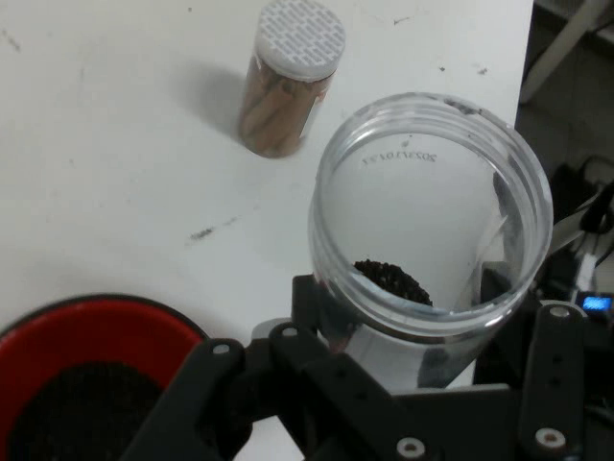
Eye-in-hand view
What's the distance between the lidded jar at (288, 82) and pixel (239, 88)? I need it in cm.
Approximately 11.9 cm
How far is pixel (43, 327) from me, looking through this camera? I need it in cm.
Approximately 33.7 cm
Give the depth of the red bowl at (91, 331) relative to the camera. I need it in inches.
Approximately 14.2 in
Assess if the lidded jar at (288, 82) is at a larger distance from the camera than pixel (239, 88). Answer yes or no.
No
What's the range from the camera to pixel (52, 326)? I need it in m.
Approximately 0.340 m
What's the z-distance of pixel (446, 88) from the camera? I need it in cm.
Approximately 58.5 cm
